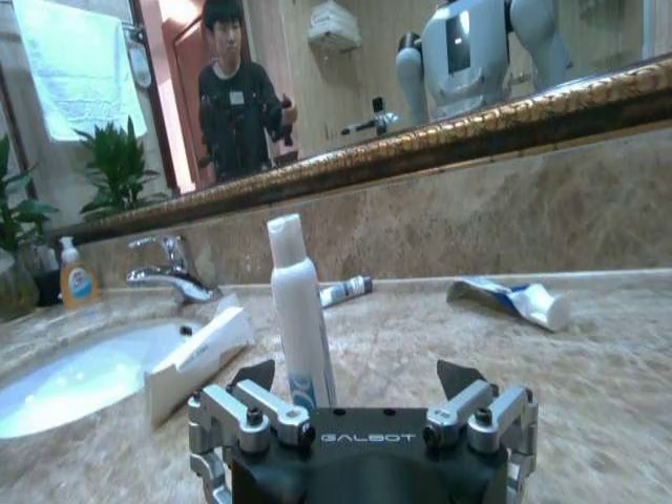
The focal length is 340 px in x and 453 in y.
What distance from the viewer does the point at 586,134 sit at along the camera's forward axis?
41.4 centimetres

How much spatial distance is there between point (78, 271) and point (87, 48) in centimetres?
92.1

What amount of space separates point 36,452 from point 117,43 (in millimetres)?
1702

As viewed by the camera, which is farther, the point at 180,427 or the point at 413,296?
the point at 413,296

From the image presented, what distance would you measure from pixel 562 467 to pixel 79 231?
1288 millimetres

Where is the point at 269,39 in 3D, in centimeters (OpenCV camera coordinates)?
(-47.4, -113.5, 234.2)

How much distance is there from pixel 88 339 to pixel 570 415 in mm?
865

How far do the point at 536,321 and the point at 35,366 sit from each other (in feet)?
2.784

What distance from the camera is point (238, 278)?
0.786m

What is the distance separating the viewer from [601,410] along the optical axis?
0.781 feet

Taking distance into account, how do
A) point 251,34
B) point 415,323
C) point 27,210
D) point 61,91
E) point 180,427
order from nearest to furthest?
point 180,427 → point 415,323 → point 27,210 → point 61,91 → point 251,34

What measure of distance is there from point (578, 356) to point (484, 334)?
8.7 centimetres

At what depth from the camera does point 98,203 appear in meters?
1.309

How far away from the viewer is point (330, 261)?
64.1cm

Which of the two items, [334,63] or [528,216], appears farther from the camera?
[334,63]

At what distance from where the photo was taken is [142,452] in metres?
0.324

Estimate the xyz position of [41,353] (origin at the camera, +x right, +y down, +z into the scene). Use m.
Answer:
(-0.617, 0.147, 0.707)

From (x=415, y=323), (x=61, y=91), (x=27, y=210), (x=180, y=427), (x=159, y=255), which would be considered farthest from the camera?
(x=61, y=91)

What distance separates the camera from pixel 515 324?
0.369m

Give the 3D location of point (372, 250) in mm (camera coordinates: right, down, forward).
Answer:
(58, -11, 591)

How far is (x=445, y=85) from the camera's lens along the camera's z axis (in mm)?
1197

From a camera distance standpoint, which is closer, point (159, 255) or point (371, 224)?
point (371, 224)

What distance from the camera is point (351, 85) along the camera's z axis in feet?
9.830
